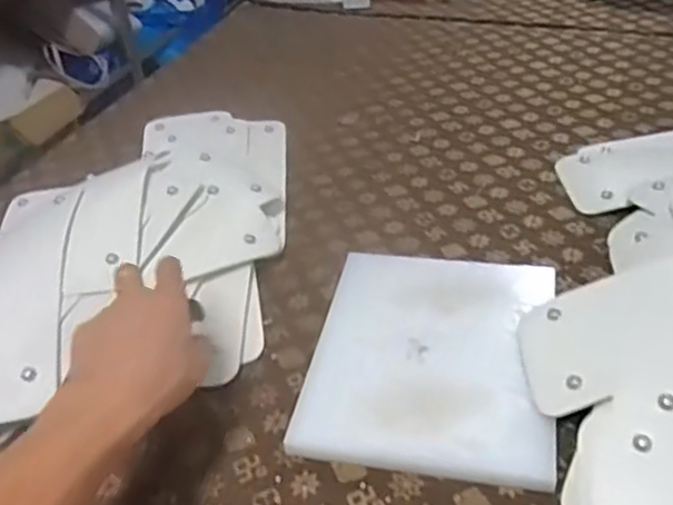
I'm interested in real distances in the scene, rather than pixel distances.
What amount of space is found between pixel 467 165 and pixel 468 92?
0.18 metres

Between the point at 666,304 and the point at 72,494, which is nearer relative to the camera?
the point at 72,494

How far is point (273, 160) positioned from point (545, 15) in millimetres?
613

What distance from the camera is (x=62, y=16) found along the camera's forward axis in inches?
94.08

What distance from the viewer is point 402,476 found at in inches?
21.34

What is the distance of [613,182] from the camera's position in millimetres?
774

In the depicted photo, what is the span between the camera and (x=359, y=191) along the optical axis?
2.754ft

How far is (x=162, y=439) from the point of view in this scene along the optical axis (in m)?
0.58

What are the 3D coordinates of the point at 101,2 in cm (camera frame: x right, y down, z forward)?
(-78.2, -83.2, 241.2)

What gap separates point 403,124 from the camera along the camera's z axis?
950mm

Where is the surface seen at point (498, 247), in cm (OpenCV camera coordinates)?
(16.6, -0.5, 74.1)

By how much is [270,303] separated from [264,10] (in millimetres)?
779

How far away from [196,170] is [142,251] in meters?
0.13

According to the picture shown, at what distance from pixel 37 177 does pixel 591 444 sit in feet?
2.34

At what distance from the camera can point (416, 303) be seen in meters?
0.66

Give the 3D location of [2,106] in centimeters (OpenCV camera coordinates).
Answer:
(-106.1, -46.5, 230.8)

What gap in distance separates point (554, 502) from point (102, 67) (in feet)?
7.55

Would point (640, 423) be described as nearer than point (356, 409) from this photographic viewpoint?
Yes

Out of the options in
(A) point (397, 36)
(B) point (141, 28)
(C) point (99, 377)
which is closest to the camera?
(C) point (99, 377)

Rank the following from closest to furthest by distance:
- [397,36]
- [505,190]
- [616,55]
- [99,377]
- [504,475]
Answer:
[99,377] → [504,475] → [505,190] → [616,55] → [397,36]

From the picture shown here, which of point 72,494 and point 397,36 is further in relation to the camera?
point 397,36

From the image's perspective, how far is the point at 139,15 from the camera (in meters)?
2.57

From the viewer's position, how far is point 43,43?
236.6 centimetres
